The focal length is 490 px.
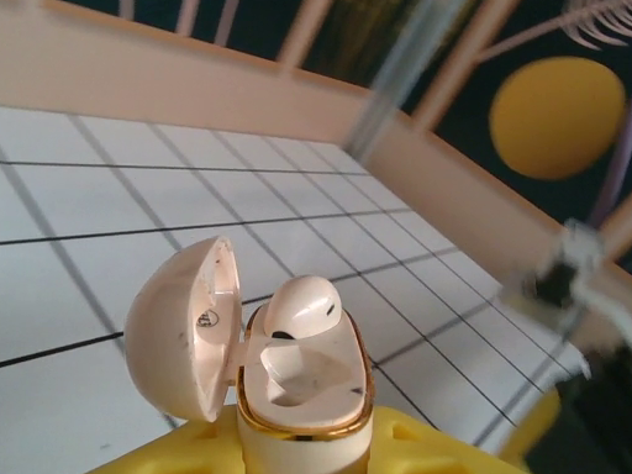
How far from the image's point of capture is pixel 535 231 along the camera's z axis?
776mm

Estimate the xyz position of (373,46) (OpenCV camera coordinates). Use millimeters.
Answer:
(92, -307, 808)

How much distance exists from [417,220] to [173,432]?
74.9cm

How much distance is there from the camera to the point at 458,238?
845mm

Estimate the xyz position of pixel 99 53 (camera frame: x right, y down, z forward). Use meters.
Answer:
(-0.224, -0.189, 0.500)

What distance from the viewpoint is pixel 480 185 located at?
0.822 metres

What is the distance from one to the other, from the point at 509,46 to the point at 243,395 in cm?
83.7

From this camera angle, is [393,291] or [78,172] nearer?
[78,172]

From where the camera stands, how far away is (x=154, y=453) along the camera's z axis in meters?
0.069

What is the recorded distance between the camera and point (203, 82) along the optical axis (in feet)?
2.017

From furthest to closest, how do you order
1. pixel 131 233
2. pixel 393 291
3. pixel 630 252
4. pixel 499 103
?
pixel 499 103
pixel 630 252
pixel 393 291
pixel 131 233

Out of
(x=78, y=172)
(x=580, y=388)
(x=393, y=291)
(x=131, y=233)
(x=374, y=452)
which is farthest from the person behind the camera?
(x=393, y=291)

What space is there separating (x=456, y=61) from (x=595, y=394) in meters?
0.714

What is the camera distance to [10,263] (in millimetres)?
315

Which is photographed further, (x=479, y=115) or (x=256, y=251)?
(x=479, y=115)

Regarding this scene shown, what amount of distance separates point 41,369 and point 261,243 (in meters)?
0.261

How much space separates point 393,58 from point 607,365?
0.721 metres

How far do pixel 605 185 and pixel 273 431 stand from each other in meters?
0.782

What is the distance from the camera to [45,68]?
471mm

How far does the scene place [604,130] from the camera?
0.718 meters

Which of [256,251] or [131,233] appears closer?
[131,233]

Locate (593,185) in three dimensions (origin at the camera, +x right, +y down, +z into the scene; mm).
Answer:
(401, -73, 728)

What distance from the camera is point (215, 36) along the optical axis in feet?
1.922
